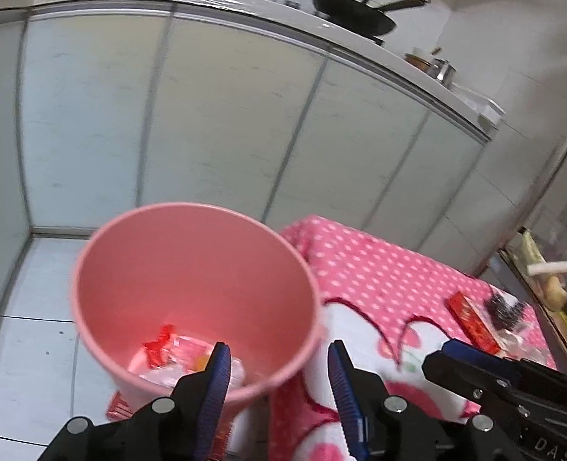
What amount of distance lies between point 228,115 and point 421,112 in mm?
597

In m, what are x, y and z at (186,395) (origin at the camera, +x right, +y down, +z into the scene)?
(-0.030, 0.050, 0.078)

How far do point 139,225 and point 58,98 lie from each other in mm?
573

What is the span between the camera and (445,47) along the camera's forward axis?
1.145m

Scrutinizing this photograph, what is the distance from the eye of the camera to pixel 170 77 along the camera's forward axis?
60.9cm

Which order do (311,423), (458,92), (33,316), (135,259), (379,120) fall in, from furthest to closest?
(458,92), (379,120), (33,316), (135,259), (311,423)

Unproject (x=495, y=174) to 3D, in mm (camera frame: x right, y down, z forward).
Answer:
(824, -252, 945)

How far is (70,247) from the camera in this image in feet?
2.493

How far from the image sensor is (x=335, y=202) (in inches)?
39.14

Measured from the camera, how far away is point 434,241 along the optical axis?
1.216 m

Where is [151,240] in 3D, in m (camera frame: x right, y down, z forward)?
(-0.146, 0.008, 0.307)

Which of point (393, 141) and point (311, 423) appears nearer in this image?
point (311, 423)

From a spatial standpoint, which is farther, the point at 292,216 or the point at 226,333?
the point at 292,216

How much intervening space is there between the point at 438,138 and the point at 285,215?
609 millimetres

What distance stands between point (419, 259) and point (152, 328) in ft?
1.274

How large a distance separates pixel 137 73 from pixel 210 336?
60.7 centimetres

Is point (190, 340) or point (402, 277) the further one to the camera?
point (190, 340)

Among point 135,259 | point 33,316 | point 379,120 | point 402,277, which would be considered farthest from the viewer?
point 379,120

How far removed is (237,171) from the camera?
0.827 metres

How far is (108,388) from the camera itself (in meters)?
0.506

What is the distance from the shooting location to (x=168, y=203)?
12.06 inches

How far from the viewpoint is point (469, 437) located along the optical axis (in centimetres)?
5.3

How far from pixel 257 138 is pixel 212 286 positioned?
0.524 m
